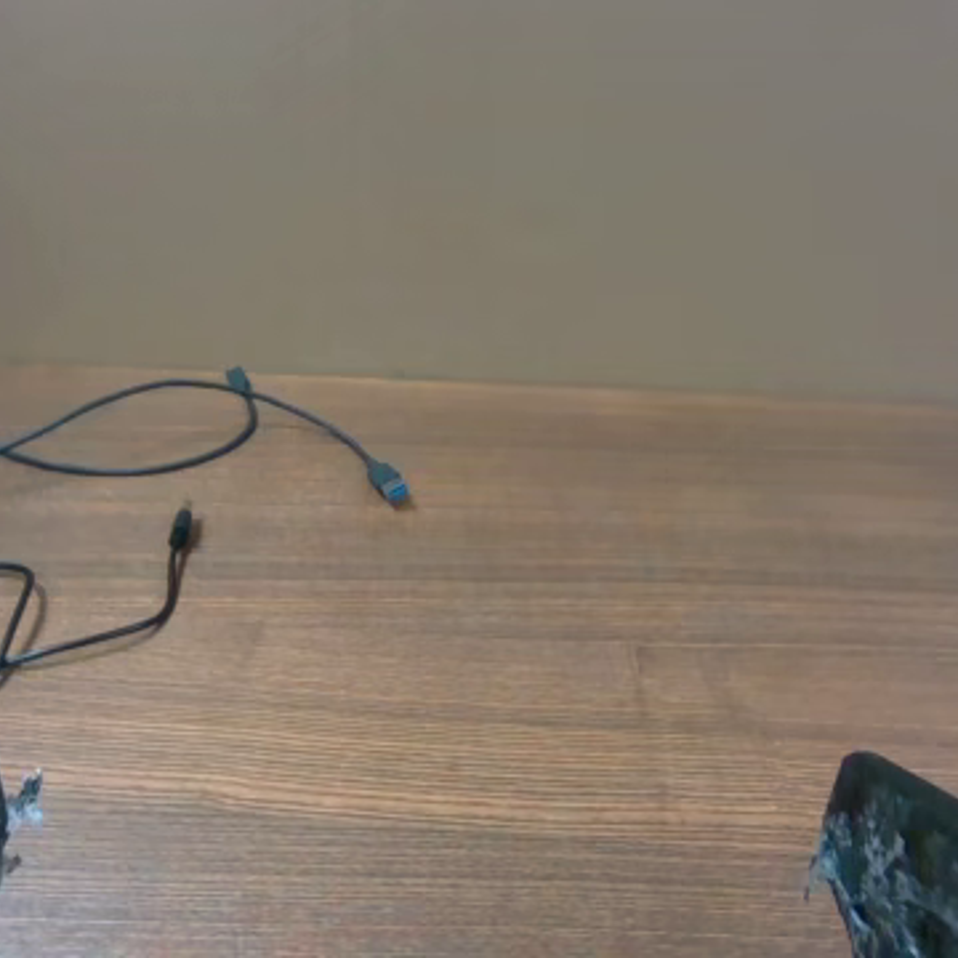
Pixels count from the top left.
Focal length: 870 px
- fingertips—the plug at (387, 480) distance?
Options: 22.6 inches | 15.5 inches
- 15.5 inches
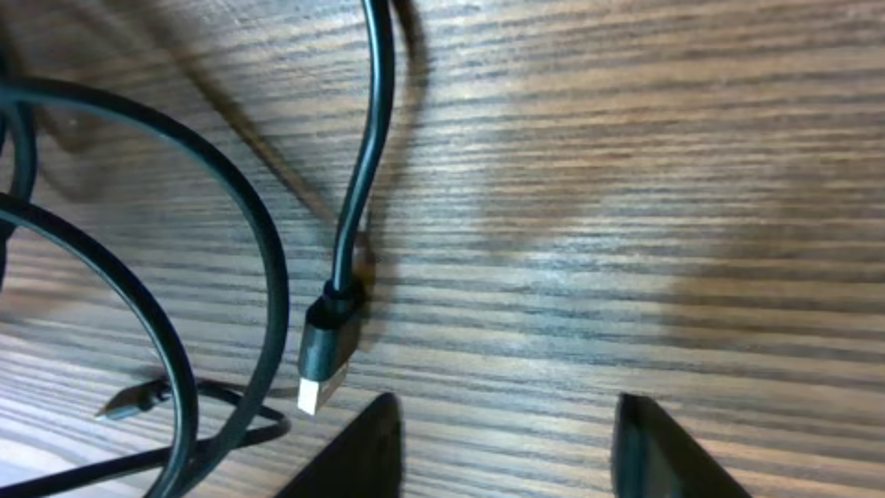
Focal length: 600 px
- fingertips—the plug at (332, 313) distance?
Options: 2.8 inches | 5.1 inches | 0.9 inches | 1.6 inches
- 1.6 inches
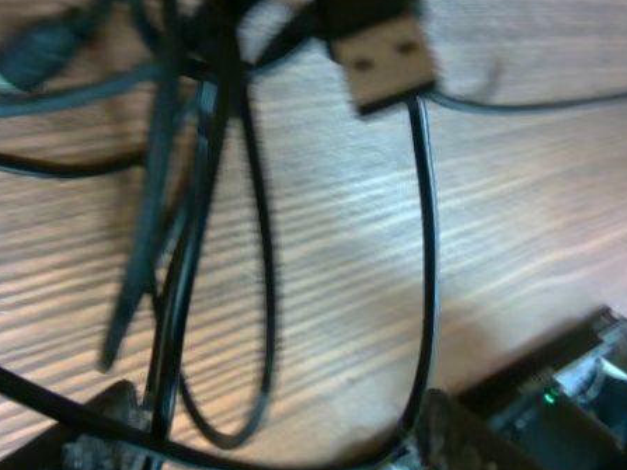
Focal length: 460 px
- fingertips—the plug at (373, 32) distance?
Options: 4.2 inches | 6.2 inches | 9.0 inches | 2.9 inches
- 2.9 inches
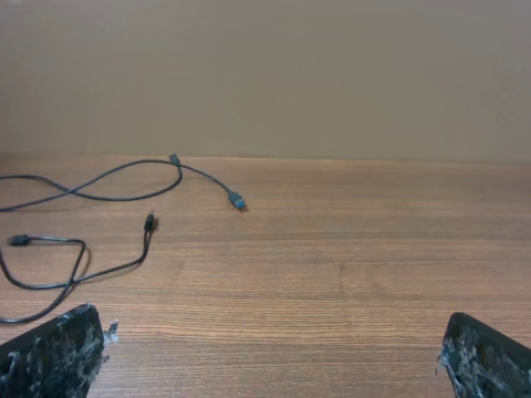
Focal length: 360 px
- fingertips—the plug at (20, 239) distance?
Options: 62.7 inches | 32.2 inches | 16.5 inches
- 16.5 inches
